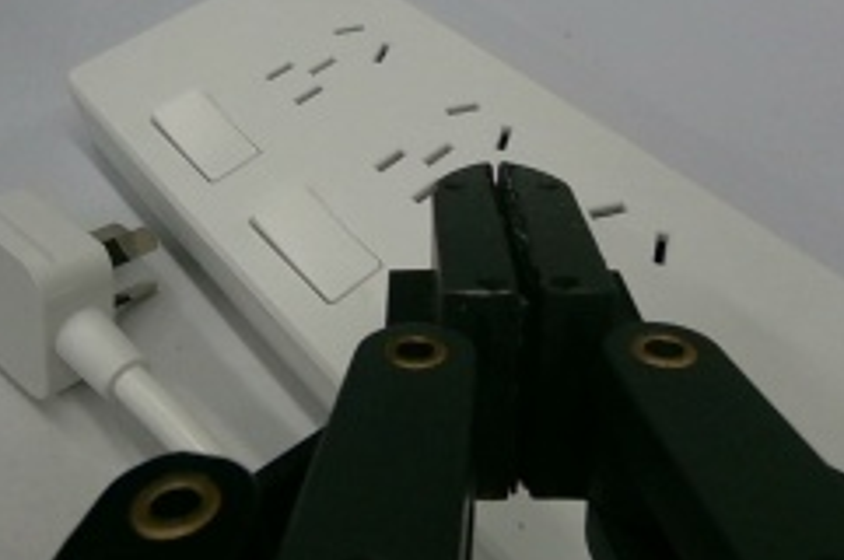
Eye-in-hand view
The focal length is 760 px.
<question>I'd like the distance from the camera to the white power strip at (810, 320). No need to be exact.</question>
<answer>14 centimetres</answer>
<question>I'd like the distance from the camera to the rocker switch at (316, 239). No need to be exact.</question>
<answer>16 centimetres</answer>
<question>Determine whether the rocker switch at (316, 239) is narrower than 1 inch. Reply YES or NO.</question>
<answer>YES</answer>
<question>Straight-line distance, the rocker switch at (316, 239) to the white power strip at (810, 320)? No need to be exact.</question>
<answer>10 centimetres</answer>
